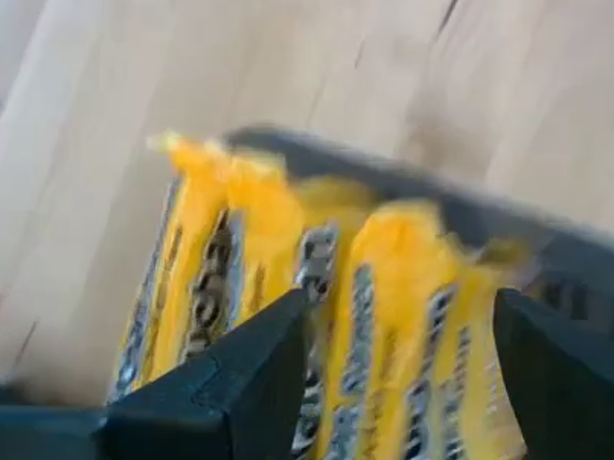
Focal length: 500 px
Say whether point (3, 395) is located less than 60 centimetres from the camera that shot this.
yes
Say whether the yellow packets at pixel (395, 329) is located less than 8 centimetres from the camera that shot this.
no
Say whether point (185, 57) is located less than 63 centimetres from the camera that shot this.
yes
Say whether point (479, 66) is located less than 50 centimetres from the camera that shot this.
yes
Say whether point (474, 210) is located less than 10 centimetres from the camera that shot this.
no
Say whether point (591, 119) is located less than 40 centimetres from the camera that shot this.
yes
